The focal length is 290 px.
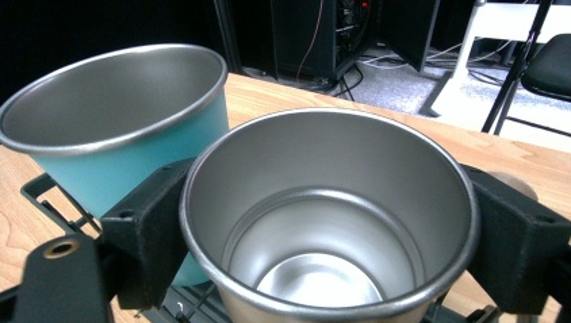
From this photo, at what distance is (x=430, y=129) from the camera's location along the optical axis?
1.090 ft

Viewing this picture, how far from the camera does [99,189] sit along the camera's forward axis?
0.332 feet

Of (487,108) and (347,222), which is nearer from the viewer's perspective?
(347,222)

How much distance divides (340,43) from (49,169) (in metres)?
1.726

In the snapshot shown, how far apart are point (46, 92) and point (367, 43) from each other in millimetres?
1919

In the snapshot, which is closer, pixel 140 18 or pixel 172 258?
pixel 172 258

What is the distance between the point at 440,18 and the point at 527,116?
0.766m

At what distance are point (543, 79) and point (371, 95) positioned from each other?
2.872 feet

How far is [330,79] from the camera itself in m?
1.600

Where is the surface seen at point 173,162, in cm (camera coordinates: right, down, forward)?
(-3.8, 0.0, 9.9)

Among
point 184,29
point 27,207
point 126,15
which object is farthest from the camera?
point 184,29

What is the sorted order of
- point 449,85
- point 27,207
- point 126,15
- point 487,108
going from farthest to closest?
point 449,85, point 487,108, point 126,15, point 27,207

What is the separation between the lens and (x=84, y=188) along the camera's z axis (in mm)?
102

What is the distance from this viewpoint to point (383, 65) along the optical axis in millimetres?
1794

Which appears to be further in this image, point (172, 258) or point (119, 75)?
point (119, 75)

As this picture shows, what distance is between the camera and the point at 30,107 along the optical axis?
117mm

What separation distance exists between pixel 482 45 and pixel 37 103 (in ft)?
6.637

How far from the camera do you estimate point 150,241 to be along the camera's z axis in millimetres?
66

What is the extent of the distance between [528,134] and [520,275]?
1.376 metres

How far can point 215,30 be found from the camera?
1307 mm

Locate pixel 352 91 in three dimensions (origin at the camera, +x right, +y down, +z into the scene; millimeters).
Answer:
(366, -384, 1606)

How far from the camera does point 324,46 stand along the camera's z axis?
1421mm

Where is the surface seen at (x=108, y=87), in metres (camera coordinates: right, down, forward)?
(-0.088, -0.037, 0.144)
